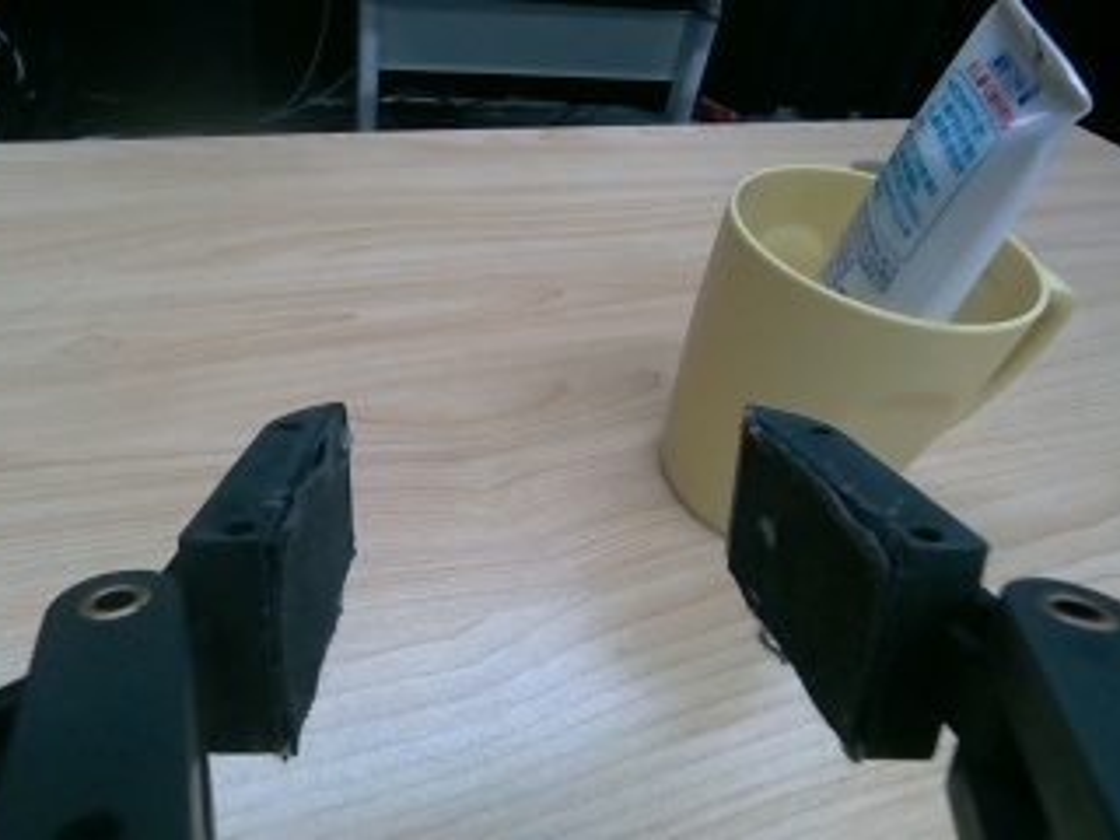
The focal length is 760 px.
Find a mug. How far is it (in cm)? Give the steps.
Pixel: (848, 369)
Edges: (693, 309), (953, 424)
Size in the image = sqrt((953 - 693)**2 + (424 - 309)**2) = 284 px
Real size ~ 7.8 cm
Distance = focal length * real size / size in the image = 760 * 7.8 / 284 = 20.9 cm
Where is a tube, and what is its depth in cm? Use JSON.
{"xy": [953, 166], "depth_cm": 16.7}
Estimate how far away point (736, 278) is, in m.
0.208
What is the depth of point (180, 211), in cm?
36.5
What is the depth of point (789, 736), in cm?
21.0
